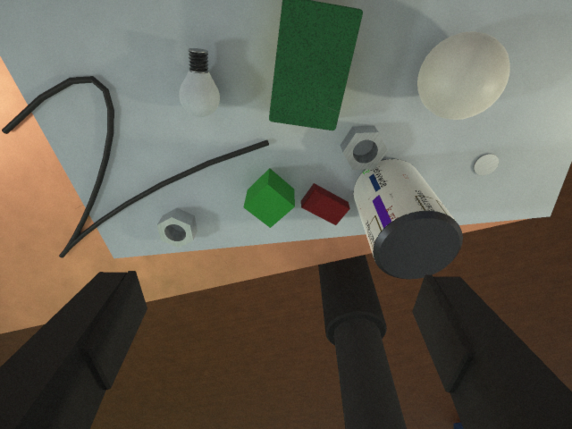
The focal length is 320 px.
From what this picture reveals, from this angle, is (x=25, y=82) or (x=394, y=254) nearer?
(x=394, y=254)

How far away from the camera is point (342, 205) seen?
0.35m

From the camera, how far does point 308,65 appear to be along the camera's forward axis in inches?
10.23

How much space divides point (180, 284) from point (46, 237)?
17.6cm

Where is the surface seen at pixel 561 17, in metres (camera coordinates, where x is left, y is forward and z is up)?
(-0.232, 0.269, 0.166)

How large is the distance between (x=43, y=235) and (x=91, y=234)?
62mm

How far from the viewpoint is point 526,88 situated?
0.30 meters

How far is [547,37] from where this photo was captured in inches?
10.94

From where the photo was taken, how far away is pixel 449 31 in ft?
0.91

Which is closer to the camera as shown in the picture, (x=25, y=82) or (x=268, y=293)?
(x=25, y=82)

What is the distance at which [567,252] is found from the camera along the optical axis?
1585 millimetres

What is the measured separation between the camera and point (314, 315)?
1.86 m

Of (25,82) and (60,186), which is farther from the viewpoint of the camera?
(60,186)

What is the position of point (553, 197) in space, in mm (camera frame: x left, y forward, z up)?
(-305, 365, 20)

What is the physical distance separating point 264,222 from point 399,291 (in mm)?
1604

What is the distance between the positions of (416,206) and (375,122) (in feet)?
0.35

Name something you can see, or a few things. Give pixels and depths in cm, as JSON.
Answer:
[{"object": "ball", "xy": [463, 75], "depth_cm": 23.7}, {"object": "can", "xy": [405, 221], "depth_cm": 25.4}, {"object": "block", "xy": [270, 198], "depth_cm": 32.6}, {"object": "bulb", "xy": [198, 86], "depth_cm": 27.3}, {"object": "nut", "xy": [369, 157], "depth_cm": 32.8}, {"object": "sponge", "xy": [313, 63], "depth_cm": 25.9}]

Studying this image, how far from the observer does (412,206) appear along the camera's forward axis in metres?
0.26
